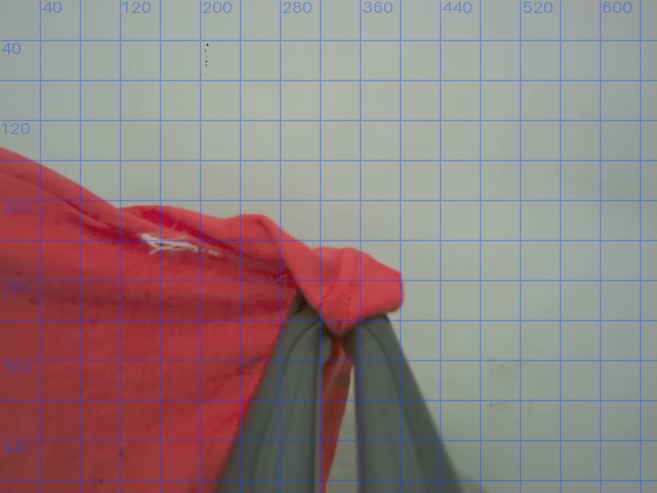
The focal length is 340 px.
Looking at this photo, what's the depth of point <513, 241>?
0.535 metres.
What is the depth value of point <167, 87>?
0.549 metres.
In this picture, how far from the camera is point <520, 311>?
0.578 metres.
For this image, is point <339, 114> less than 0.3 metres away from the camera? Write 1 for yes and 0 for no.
0
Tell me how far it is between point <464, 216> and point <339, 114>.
0.255 metres.
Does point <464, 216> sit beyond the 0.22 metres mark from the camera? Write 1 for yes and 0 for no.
1
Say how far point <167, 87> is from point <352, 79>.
0.307 metres.
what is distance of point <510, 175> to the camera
0.499 metres.
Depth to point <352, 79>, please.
0.491 metres.
